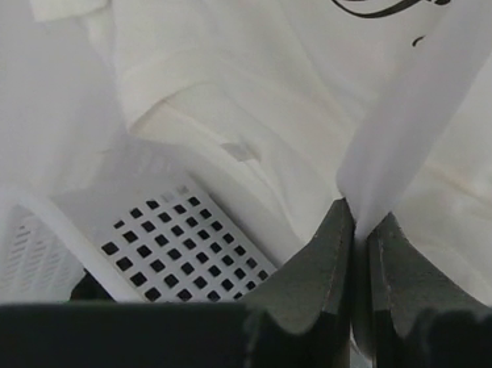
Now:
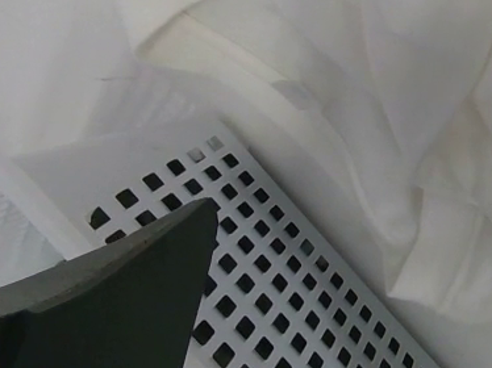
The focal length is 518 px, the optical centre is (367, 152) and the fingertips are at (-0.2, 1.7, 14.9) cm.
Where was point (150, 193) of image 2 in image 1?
[133, 220]
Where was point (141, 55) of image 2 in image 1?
[134, 131]
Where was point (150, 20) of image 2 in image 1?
[140, 107]
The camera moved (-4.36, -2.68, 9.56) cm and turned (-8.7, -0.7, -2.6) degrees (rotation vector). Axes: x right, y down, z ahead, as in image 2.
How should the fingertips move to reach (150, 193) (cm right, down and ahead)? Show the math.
Match in image 1: (133, 220)
Lens distortion: small
Without the rotation = (133, 220) rotated by (8.7, 0.7, 2.6) degrees = (141, 130)
Parallax in y = 130 − 193 = -63 px
Pixels from centre = 130 − 152 = -22 px
Depth = (focal length × move down − pixels from centre × move ahead) ÷ parallax = (518 × (-2.68) − (-22) × 9.56) ÷ (-63) = (-1388.24 − (-210.32)) ÷ (-63) = -1177.92 ÷ (-63) = 18.7 cm
Right of the camera = (x − centre x) × depth ÷ focal length = (150 − 367) × 18.7 ÷ 518 = -7.8 cm
Down from the camera = (y − centre y) × depth ÷ focal length = (193 − 152) × 18.7 ÷ 518 = 1.5 cm
Offset = (right, down, depth) − fingertips = (-7.8, 1.5, 18.7) − (-0.2, 1.7, 14.9) = (-7.6, -0.2, 3.8) cm
Would closing now pinch that exact spot? no
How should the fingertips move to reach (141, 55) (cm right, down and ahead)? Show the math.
Match in image 1: (134, 131)
Lens distortion: small
Without the rotation = (134, 131) rotated by (8.7, 0.7, 2.6) degrees = (140, 41)
Parallax in y = 41 − 55 = -14 px
Pixels from centre = 41 − 152 = -111 px
Depth = (focal length × move down − pixels from centre × move ahead) ÷ parallax = (518 × (-2.68) − (-111) × 9.56) ÷ (-14) = (-1388.24 − (-1061.16)) ÷ (-14) = -327.08 ÷ (-14) = 23.4 cm
Right of the camera = (x − centre x) × depth ÷ focal length = (141 − 367) × 23.4 ÷ 518 = -10.2 cm
Down from the camera = (y − centre y) × depth ÷ focal length = (55 − 152) × 23.4 ÷ 518 = -4.4 cm
Offset = (right, down, depth) − fingertips = (-10.2, -4.4, 23.4) − (-0.2, 1.7, 14.9) = (-10.0, -6.1, 8.5) cm
Would closing now pinch that exact spot? no
